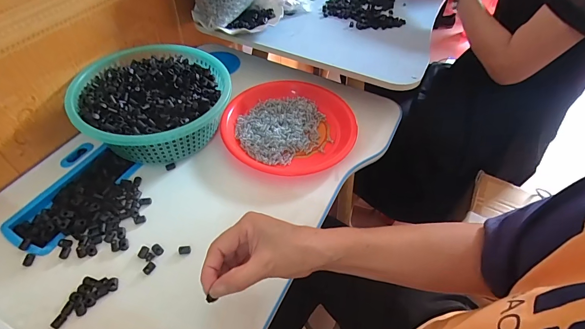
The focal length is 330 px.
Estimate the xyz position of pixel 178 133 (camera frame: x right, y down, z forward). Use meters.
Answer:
(-0.163, -0.045, 0.477)

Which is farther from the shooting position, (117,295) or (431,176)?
(431,176)

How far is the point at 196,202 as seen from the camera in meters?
0.493

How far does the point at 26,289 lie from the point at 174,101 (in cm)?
31.0

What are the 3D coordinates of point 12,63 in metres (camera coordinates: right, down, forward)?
(-0.396, -0.142, 0.471)

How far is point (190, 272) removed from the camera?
0.424 m

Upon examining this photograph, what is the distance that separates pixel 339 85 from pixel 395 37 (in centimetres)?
19.5

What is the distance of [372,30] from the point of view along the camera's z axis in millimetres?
740

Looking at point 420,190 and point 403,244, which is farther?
point 420,190

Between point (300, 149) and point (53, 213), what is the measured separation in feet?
1.222

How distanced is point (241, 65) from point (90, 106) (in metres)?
0.340

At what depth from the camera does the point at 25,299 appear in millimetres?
403

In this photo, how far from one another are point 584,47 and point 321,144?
0.543 meters

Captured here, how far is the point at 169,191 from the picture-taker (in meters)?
0.507

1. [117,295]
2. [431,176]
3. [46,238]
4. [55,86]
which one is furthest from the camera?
[431,176]

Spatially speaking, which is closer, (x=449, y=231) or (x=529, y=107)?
(x=449, y=231)

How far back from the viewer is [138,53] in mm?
616

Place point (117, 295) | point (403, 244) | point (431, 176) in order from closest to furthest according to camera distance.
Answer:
1. point (403, 244)
2. point (117, 295)
3. point (431, 176)

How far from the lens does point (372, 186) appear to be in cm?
92.4

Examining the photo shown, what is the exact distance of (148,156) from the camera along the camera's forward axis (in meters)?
0.511

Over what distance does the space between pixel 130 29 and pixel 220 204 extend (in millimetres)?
402

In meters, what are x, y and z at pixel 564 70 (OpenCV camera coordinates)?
(0.547, -0.189, 0.669)

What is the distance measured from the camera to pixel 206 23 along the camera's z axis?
26.29 inches
